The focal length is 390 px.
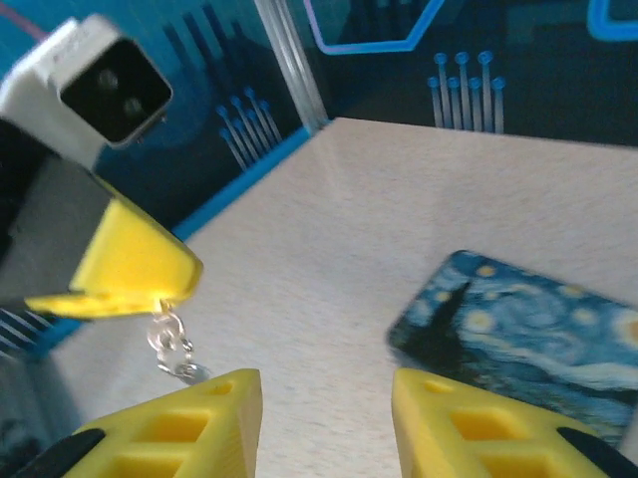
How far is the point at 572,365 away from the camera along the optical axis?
0.907ft

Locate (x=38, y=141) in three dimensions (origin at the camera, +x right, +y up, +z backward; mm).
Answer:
(-113, 40, -154)

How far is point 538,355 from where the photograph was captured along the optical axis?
0.290m

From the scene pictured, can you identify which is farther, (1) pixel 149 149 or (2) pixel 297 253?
(1) pixel 149 149

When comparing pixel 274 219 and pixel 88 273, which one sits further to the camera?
pixel 274 219

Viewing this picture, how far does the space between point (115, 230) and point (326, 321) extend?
0.363 meters

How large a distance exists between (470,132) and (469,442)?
2.236 ft

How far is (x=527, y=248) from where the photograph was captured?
1.491ft

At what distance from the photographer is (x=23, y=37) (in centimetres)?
54.4

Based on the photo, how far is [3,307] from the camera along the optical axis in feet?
0.465

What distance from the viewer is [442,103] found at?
26.47 inches

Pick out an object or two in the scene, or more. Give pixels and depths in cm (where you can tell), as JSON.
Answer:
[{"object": "speckled table", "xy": [328, 229], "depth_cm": 60.2}, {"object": "starry-night painting", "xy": [528, 318], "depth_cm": 31.3}, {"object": "small metal ring", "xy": [168, 344]}]

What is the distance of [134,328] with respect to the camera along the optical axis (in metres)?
0.585

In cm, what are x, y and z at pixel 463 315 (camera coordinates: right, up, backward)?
(12.3, -6.2, -33.5)

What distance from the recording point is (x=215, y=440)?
6.2cm

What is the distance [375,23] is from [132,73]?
59.8cm

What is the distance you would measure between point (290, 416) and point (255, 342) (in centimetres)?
11.6

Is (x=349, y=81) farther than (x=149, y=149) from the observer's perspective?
Yes
